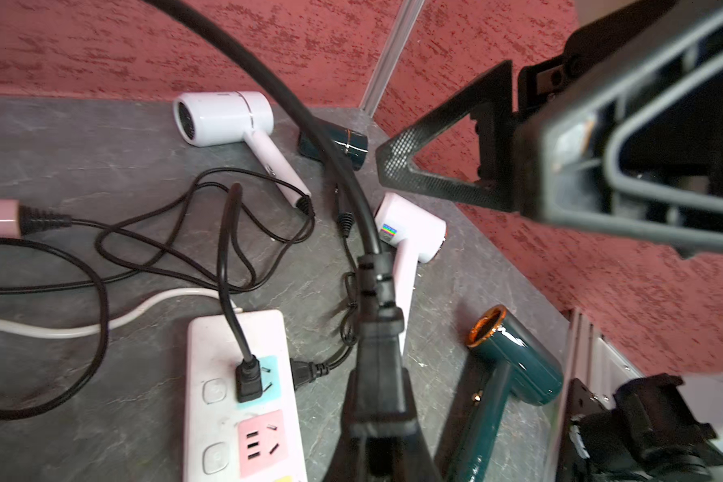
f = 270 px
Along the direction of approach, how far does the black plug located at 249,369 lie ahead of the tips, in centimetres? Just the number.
7.7

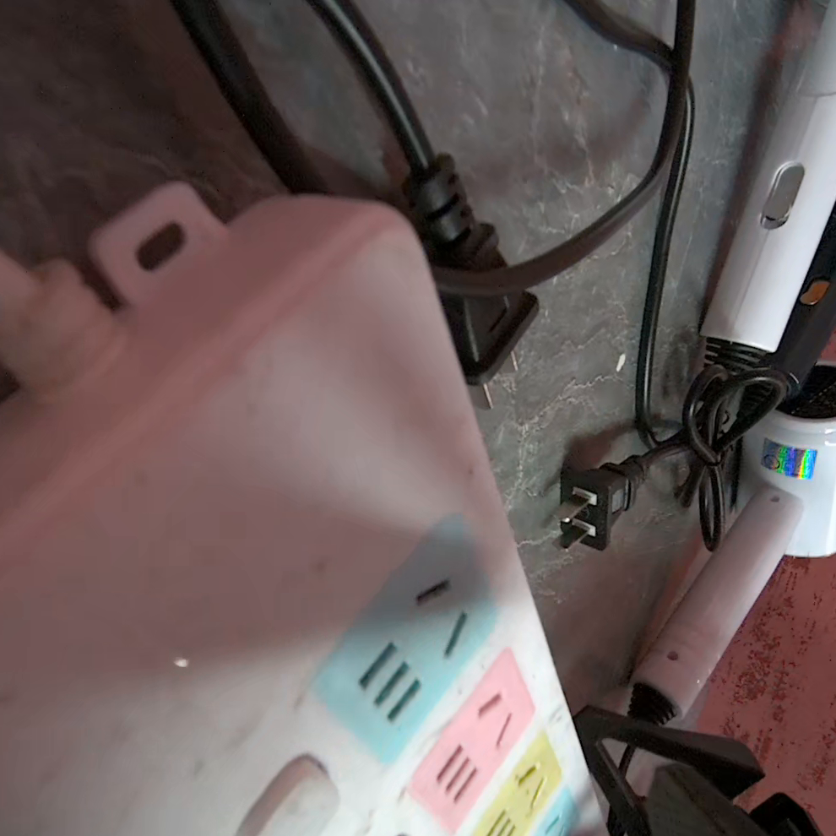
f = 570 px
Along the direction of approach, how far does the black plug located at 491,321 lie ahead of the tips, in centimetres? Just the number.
6.2

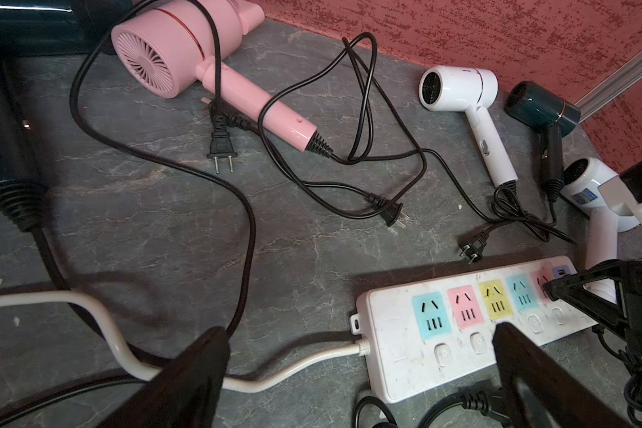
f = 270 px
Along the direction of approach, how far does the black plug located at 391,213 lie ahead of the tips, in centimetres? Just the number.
19.9

